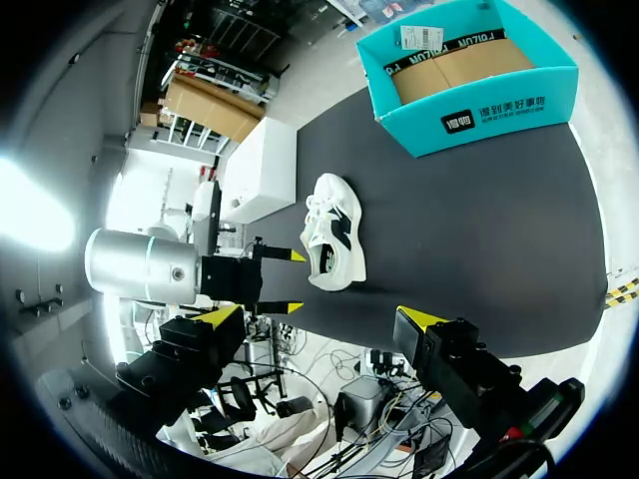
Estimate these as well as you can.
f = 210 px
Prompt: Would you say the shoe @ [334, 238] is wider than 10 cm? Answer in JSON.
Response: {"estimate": true}

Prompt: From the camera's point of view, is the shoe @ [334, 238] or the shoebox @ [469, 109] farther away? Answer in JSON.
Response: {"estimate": "shoe"}

